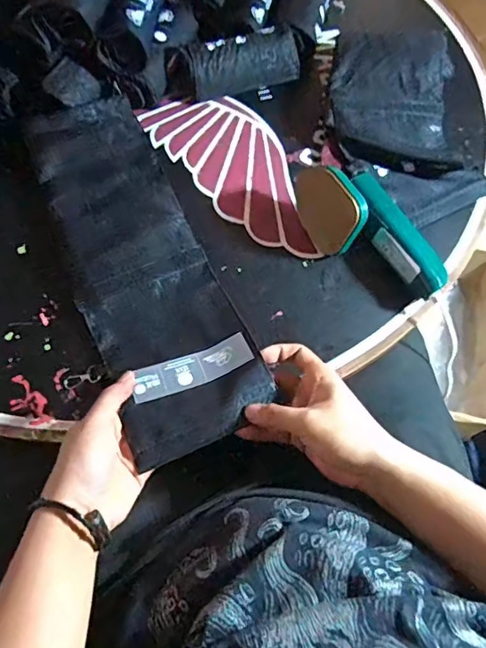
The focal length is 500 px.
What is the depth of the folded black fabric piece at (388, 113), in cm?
63.9
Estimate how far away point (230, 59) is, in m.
0.631
